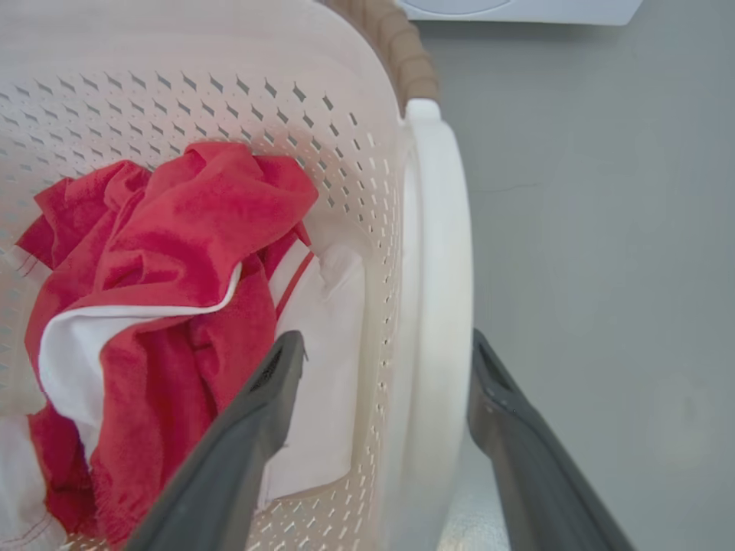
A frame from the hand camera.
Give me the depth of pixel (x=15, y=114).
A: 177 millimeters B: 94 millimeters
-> A
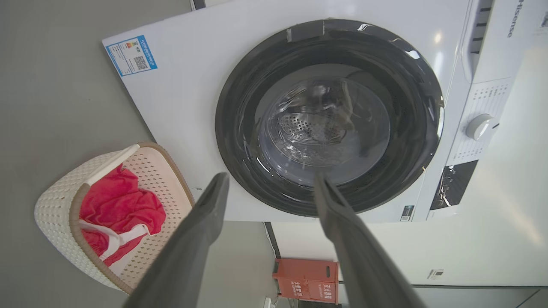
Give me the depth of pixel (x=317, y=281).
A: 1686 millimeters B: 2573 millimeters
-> A
